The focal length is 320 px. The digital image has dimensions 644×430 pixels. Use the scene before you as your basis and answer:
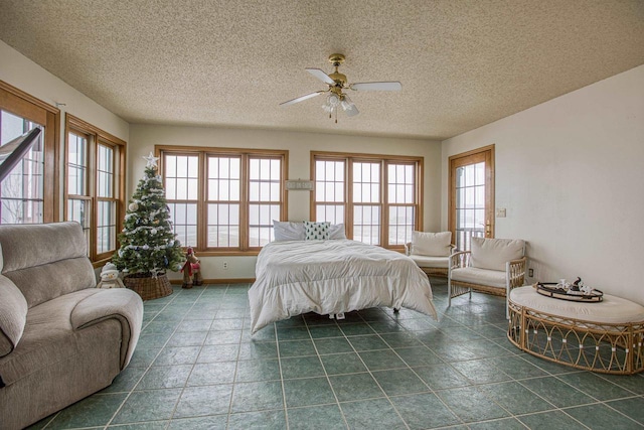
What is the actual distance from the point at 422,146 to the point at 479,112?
178 centimetres

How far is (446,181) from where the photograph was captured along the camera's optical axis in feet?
20.1

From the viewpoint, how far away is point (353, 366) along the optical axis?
99.6 inches

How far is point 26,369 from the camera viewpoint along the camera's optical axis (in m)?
1.73

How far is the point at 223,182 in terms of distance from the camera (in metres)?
5.64

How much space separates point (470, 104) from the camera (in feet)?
13.5

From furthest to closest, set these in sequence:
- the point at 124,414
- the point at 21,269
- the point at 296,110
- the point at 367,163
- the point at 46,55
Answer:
1. the point at 367,163
2. the point at 296,110
3. the point at 46,55
4. the point at 21,269
5. the point at 124,414

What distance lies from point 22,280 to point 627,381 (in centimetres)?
450

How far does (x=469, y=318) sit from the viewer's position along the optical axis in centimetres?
365

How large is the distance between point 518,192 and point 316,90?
314 cm

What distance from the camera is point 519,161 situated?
4426 mm

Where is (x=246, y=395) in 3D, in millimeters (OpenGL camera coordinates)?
(-507, -1201, -2119)

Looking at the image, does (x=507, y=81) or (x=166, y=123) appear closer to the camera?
(x=507, y=81)

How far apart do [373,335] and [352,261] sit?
0.76 m

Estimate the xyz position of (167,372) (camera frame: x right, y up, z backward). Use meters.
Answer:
(-1.17, -1.19, -2.41)

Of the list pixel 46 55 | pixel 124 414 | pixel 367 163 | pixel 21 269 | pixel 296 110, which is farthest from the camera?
pixel 367 163

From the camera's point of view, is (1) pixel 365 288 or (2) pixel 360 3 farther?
(1) pixel 365 288

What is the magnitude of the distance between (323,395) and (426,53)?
9.44ft

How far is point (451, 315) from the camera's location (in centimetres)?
375

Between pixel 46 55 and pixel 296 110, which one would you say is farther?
pixel 296 110

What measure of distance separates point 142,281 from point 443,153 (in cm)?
562

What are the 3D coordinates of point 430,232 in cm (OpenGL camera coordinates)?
(214, -34, -629)

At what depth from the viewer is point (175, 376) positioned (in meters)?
2.36
